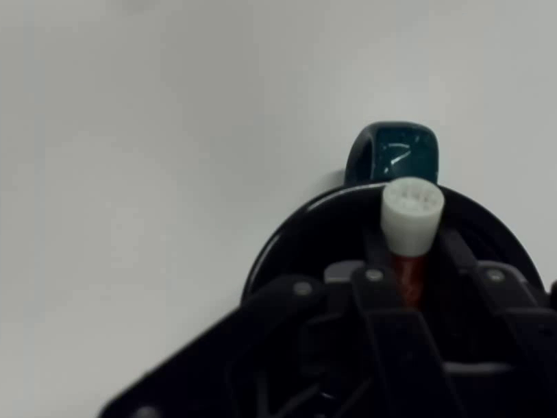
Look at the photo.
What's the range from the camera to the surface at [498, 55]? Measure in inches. 10.5 inches
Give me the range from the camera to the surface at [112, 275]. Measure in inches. 9.7 inches
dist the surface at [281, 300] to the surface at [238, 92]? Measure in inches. 6.5 inches
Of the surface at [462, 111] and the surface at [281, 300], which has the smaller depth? the surface at [281, 300]
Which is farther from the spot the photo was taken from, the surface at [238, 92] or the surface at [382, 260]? the surface at [238, 92]
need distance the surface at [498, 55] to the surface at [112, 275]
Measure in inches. 9.1 inches
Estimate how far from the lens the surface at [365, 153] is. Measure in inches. 7.8 inches
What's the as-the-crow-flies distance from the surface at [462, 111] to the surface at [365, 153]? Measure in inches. 3.8 inches
